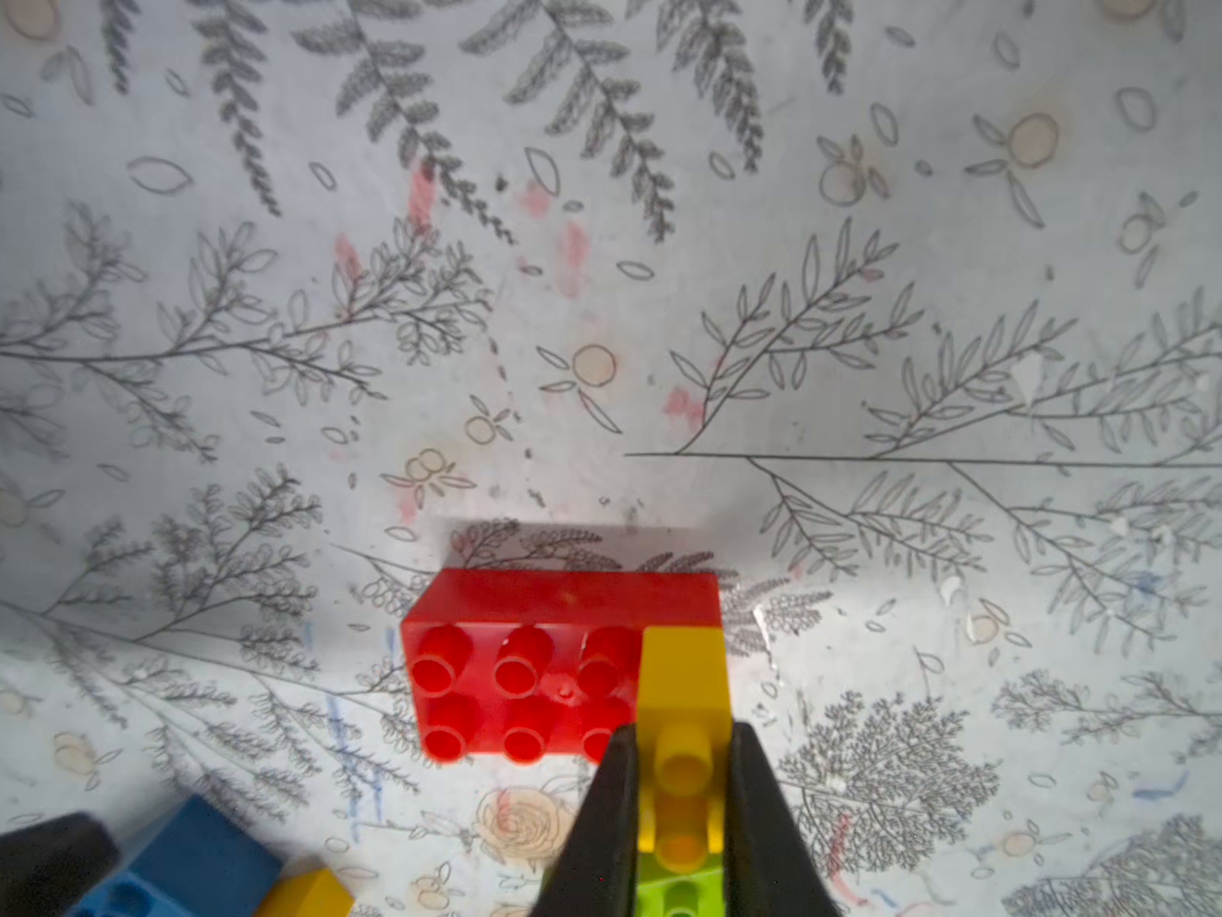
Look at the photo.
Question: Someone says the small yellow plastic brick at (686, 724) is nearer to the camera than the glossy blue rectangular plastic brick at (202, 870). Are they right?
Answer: yes

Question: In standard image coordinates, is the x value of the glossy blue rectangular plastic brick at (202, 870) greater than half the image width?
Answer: no

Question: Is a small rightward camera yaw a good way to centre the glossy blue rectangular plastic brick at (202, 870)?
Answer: no

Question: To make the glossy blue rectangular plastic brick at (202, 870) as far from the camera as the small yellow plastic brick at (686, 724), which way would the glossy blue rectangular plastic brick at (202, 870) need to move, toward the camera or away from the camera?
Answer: toward the camera

